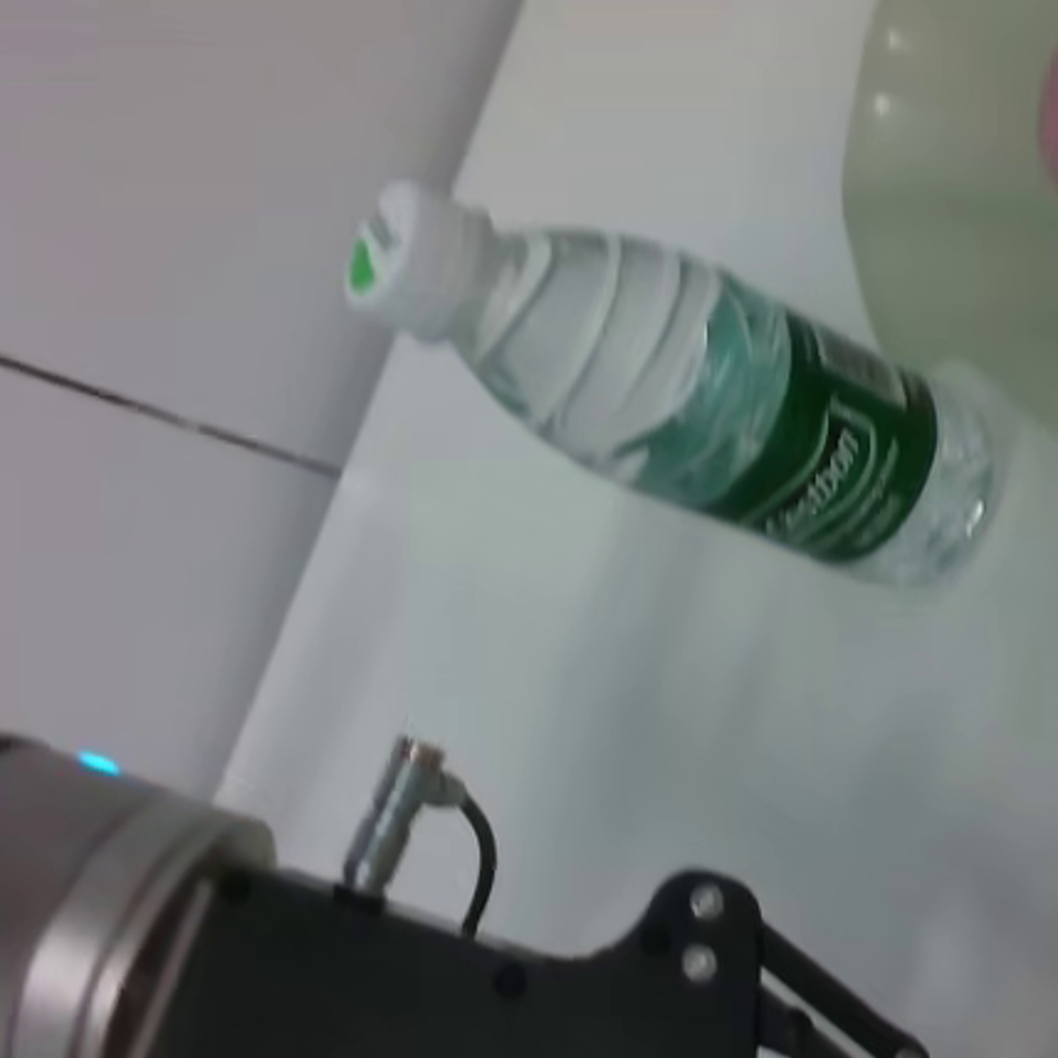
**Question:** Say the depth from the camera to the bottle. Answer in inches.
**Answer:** 13.6 inches

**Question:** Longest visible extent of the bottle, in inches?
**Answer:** 6.9 inches

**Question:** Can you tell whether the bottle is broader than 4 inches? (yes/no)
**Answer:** no

